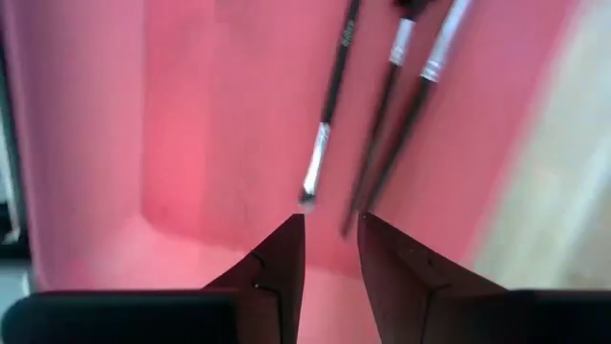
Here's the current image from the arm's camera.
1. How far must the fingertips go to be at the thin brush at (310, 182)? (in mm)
75
